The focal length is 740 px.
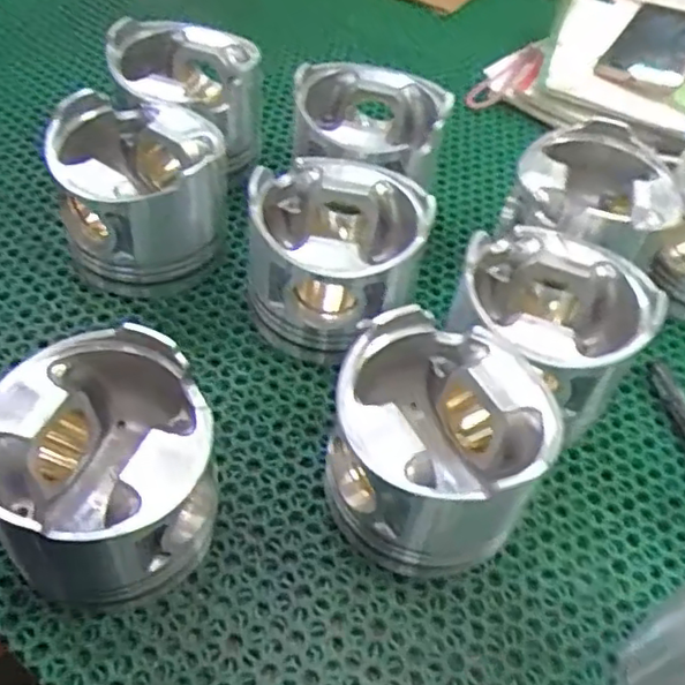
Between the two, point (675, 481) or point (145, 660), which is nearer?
point (145, 660)

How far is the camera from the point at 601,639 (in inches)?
15.57

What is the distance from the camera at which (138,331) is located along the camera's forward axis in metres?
0.37

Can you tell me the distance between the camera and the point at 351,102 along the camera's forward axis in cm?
55.6

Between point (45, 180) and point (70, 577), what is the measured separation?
0.34 meters

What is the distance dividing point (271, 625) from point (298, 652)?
19 mm

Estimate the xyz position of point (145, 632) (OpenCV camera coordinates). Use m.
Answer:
(-0.099, 0.147, 0.374)

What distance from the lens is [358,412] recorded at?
37.3cm

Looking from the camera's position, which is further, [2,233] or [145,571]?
[2,233]

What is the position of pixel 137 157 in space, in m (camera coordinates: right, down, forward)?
(-0.141, -0.128, 0.508)

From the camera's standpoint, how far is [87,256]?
0.48 meters

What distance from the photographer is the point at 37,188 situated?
0.56m

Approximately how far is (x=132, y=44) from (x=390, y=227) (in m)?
0.25

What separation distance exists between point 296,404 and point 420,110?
0.823 ft

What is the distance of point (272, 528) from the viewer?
0.41 m

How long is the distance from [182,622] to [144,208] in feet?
0.78

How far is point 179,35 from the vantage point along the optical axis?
0.55 meters

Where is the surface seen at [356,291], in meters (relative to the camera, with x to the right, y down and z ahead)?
(0.009, -0.031, 0.446)

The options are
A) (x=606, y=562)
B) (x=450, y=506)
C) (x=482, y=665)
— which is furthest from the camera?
(x=606, y=562)

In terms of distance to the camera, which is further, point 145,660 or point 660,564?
point 660,564

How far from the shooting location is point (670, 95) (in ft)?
2.19

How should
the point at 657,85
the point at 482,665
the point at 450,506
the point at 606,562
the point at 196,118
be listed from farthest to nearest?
the point at 657,85 → the point at 196,118 → the point at 606,562 → the point at 482,665 → the point at 450,506

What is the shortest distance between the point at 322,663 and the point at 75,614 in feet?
0.42
